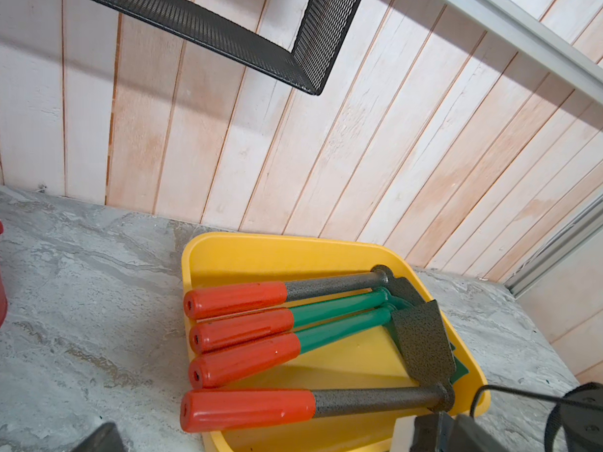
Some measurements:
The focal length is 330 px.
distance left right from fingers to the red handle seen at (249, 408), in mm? 26 mm left
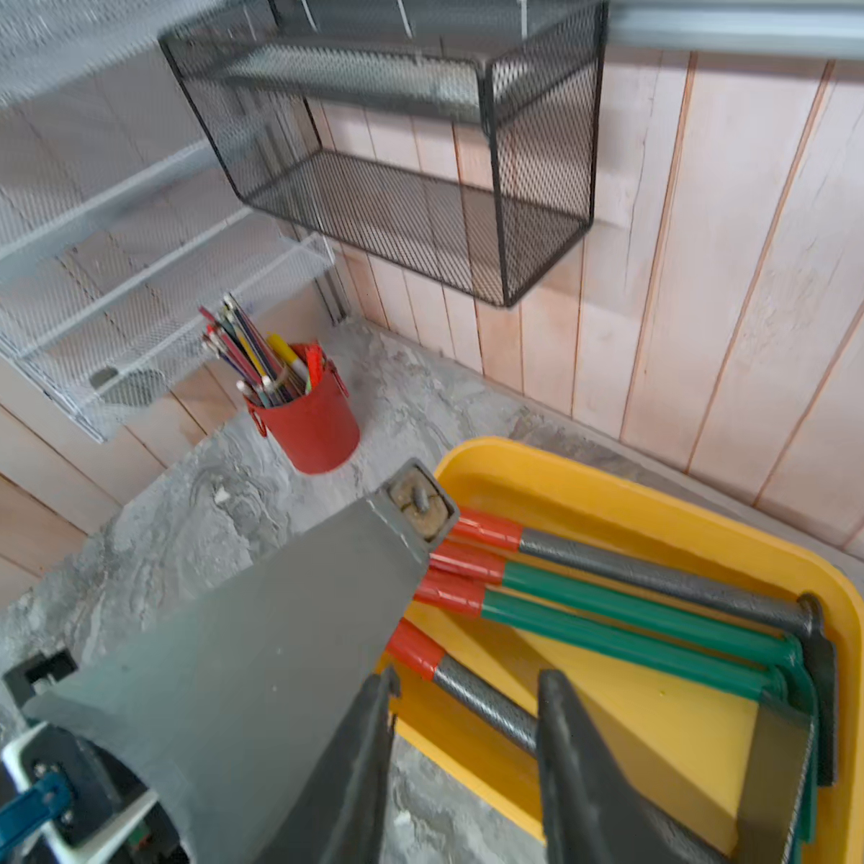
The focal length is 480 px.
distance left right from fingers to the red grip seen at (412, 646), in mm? 45 mm left
